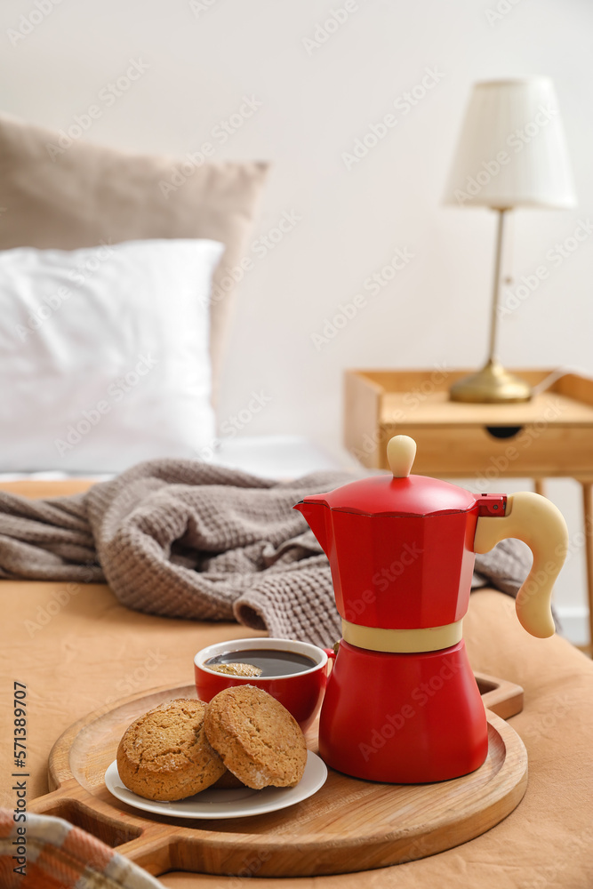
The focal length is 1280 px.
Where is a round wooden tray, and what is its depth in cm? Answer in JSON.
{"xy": [296, 828], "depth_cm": 69.3}
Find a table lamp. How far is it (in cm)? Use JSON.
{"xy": [503, 184], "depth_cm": 192.2}
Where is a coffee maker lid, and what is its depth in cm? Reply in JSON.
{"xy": [398, 489], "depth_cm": 74.5}
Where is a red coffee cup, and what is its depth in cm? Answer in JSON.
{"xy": [279, 687], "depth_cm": 77.3}
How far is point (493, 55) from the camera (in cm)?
223.0
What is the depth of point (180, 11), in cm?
211.8
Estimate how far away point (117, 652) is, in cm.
101.0
